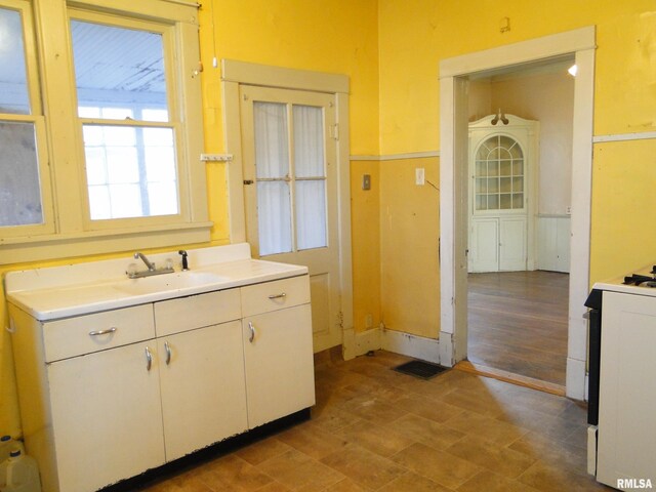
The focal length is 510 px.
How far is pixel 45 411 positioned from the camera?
7.02 ft

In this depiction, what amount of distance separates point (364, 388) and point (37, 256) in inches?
85.1

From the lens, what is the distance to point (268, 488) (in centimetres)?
240

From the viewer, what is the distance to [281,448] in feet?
9.05

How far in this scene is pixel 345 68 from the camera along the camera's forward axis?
3.92 m

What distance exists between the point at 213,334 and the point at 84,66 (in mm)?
1583

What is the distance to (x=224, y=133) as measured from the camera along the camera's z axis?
3213 millimetres

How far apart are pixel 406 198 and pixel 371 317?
1022 mm

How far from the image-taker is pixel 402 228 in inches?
161

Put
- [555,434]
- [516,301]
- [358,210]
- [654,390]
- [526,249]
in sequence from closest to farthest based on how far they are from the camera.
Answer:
1. [654,390]
2. [555,434]
3. [358,210]
4. [516,301]
5. [526,249]

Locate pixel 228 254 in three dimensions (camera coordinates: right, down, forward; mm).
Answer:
(-636, 55, 3252)

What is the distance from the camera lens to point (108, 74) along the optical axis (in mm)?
2805

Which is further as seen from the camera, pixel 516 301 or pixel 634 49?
pixel 516 301

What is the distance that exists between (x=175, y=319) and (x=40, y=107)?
4.18 feet

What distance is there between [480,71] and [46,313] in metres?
3.00

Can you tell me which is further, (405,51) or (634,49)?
(405,51)

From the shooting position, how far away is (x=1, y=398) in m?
2.49

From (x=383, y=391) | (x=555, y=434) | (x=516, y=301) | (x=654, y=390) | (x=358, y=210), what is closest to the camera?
(x=654, y=390)

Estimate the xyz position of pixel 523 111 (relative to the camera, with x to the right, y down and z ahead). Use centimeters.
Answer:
(290, -200, 760)

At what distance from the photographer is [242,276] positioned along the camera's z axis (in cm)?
277

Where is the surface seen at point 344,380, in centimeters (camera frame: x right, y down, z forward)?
(12, 96, 366)

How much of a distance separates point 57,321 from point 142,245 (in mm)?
878

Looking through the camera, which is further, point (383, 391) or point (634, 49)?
point (383, 391)
